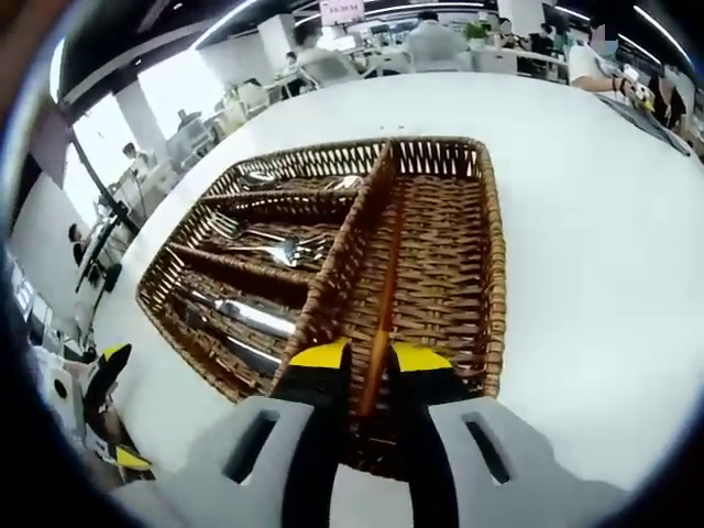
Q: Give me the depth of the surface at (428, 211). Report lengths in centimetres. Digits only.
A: 20.7
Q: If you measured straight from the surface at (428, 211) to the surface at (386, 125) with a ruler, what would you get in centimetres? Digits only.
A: 24.3
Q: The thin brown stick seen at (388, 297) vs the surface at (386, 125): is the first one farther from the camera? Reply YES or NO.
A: NO.
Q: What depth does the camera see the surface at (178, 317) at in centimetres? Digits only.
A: 19.5
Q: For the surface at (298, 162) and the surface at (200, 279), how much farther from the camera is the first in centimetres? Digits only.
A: 5.6
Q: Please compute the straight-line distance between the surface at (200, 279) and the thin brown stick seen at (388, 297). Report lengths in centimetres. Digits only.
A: 22.0
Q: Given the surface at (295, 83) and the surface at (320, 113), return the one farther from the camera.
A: surface at (295, 83)
